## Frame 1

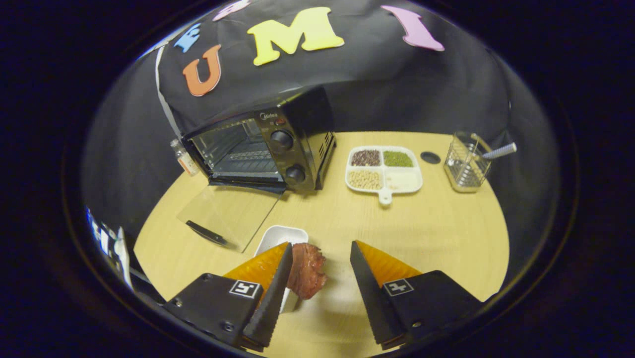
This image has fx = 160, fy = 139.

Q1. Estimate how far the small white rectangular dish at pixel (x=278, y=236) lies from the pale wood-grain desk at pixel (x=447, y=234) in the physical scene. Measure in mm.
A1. Somewhere around 292mm.

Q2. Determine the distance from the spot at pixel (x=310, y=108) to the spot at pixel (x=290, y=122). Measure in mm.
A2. Estimated: 94mm.

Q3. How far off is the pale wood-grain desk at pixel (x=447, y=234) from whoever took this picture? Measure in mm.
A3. It's roughly 199mm from the lens.

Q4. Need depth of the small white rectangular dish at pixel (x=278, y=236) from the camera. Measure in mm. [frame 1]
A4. The small white rectangular dish at pixel (x=278, y=236) sits about 236mm away.

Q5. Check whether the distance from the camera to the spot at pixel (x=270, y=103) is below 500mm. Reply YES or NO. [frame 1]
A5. YES

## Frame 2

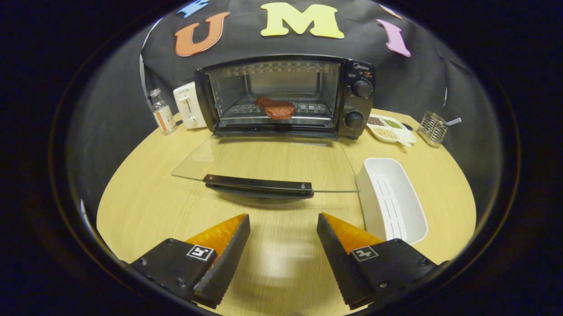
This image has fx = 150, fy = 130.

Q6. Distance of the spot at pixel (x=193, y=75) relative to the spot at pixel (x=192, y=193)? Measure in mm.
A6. Straight line: 655mm.

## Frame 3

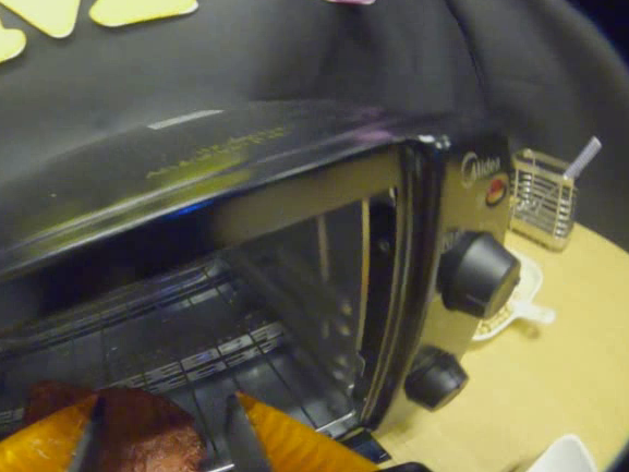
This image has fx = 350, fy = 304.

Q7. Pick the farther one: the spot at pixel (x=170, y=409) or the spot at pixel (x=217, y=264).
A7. Farther: the spot at pixel (x=217, y=264)

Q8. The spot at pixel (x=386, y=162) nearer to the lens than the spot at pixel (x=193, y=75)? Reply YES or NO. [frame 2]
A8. YES

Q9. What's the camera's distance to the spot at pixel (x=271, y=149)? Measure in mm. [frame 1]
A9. That's 245mm.

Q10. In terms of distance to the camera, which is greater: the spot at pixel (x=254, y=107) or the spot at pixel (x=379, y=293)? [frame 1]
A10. I'd go with the spot at pixel (x=254, y=107).

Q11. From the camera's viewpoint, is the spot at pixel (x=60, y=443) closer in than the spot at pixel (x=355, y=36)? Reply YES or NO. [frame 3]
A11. YES

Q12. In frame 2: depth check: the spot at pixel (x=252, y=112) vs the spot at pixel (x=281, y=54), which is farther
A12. That would be the spot at pixel (x=252, y=112).

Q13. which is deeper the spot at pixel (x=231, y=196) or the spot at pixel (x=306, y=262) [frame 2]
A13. The spot at pixel (x=231, y=196) is the more distant one.

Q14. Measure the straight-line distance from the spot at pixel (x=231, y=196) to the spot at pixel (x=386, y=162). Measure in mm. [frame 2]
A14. The distance is about 251mm.

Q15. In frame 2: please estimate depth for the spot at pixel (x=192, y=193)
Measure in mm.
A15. Roughly 203mm from the viewpoint.

